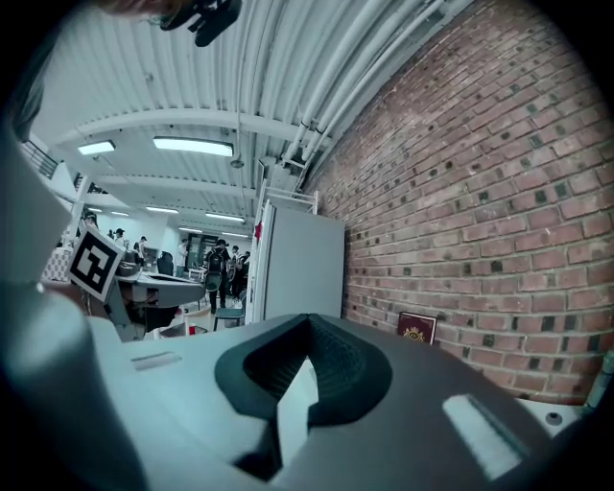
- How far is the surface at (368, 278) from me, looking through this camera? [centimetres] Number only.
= 80
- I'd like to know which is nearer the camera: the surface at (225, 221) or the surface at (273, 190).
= surface at (273, 190)
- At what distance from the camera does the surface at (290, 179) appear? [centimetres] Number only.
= 226
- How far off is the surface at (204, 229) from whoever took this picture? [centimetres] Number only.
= 387
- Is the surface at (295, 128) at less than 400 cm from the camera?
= Yes.
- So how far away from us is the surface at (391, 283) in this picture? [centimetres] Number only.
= 64
